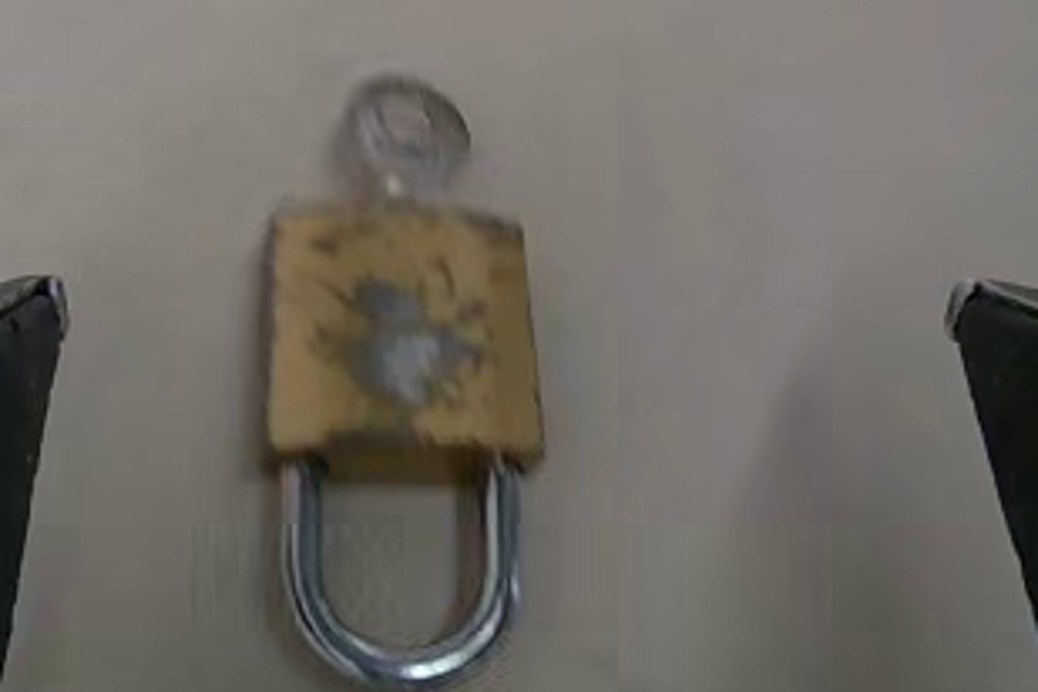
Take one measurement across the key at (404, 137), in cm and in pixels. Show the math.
Real size ≈ 1.4 cm
Endpoints: (337, 137), (468, 137)
Apparent size = 468 - 337 = 131 px
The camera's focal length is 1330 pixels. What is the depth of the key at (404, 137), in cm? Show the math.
Distance = focal length * real size / apparent size = 1330 * 1.4 / 131 = 14.2 cm
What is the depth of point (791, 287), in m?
0.13
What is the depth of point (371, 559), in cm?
11.5
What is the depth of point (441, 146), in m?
0.14
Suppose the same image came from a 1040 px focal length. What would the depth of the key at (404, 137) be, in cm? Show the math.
Distance = focal length * real size / apparent size = 1040 * 1.4 / 131 = 11.1 cm
